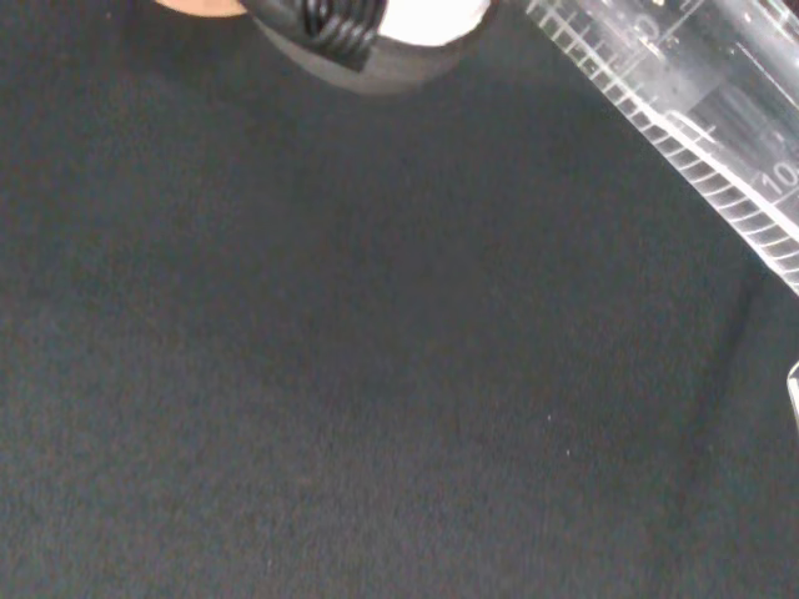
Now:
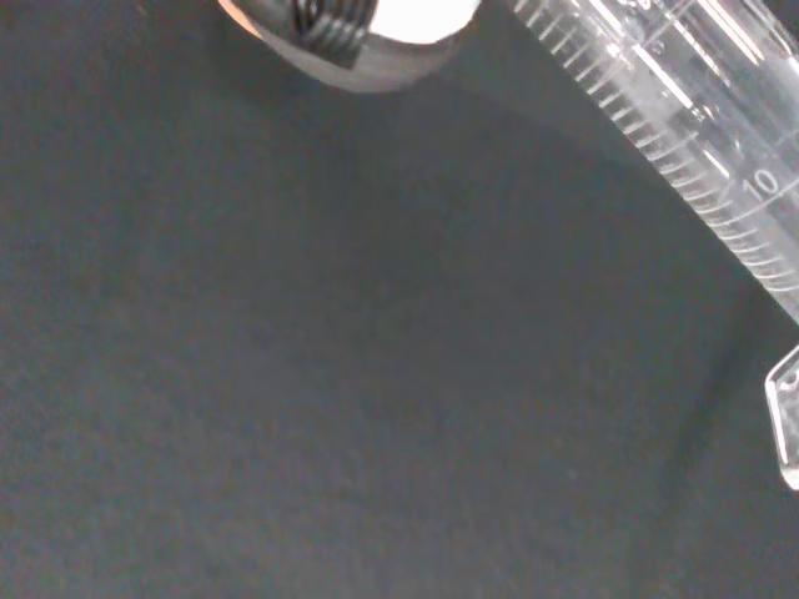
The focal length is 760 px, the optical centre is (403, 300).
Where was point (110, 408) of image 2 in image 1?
[45, 422]
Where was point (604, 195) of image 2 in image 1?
[574, 131]
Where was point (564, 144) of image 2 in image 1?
[521, 79]
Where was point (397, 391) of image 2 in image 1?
[358, 376]
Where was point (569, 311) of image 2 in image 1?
[548, 267]
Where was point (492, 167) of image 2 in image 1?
[441, 115]
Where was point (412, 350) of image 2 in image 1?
[371, 328]
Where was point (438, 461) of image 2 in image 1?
[413, 452]
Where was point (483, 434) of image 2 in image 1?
[462, 418]
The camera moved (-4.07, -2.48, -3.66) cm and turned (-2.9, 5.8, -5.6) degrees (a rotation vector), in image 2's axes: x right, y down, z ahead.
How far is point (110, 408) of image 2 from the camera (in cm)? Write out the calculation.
Match in image 1: (45, 422)
Lens distortion: small
Without the rotation = (45, 422) rotated by (2.9, -5.8, 5.6) degrees = (-61, 348)
Parallax in x = -61 − 110 = -171 px
Pixels from centre = -61 − 403 = -464 px
Depth = (focal length × move right − pixels from centre × move ahead) / parallax = (760 × (-4.07) − (-464) × (-3.66)) / (-171) = (-3093.2 − 1698.24) / (-171) = -4791.44 / (-171) = 28.0 cm
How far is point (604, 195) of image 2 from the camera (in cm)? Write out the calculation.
Match in image 1: (574, 131)
Lens distortion: small
Without the rotation = (574, 131) rotated by (2.9, -5.8, 5.6) degrees = (514, 107)
Parallax in x = 514 − 604 = -90 px
Pixels from centre = 514 − 403 = 111 px
Depth = (focal length × move right − pixels from centre × move ahead) / parallax = (760 × (-4.07) − 111 × (-3.66)) / (-90) = (-3093.2 − (-406.26)) / (-90) = -2686.94 / (-90) = 29.9 cm
